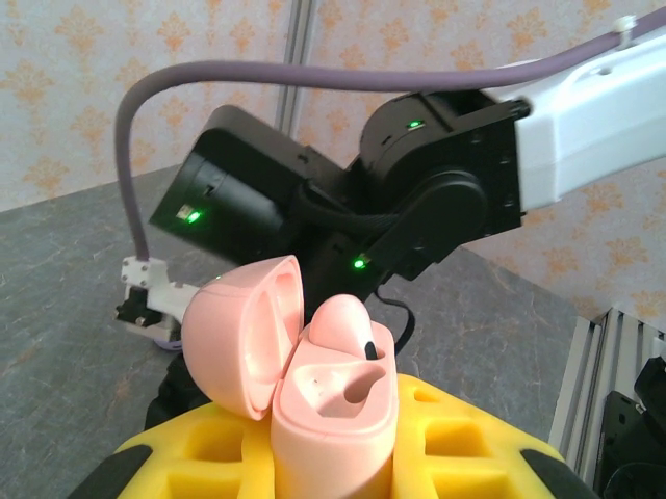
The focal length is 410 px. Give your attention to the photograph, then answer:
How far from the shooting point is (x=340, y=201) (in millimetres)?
193

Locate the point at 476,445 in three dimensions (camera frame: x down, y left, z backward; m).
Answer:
(0.032, -0.024, -0.066)

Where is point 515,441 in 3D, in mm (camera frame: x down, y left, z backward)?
(30, -29, -63)

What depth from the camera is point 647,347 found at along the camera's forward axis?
1.993 ft

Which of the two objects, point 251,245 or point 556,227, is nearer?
point 251,245

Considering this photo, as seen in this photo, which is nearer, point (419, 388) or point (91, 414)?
point (419, 388)

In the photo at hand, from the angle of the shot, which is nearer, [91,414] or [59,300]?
[91,414]

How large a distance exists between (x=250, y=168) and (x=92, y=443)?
0.297m

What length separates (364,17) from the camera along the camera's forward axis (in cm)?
74.3

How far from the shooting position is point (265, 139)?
189 millimetres

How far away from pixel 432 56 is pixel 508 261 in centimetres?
39.0

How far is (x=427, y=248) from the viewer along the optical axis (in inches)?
7.15

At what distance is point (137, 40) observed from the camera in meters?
0.591

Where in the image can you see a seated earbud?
(341,319)

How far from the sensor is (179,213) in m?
0.185

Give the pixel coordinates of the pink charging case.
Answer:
[335,415]

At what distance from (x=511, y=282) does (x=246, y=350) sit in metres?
0.690

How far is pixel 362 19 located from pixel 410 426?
0.821 meters

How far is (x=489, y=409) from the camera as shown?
17.85 inches
